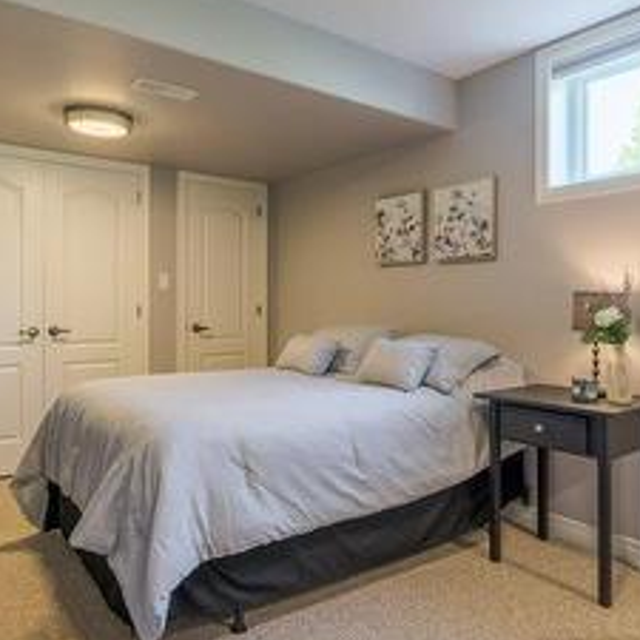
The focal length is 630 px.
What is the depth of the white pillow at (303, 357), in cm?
360.4
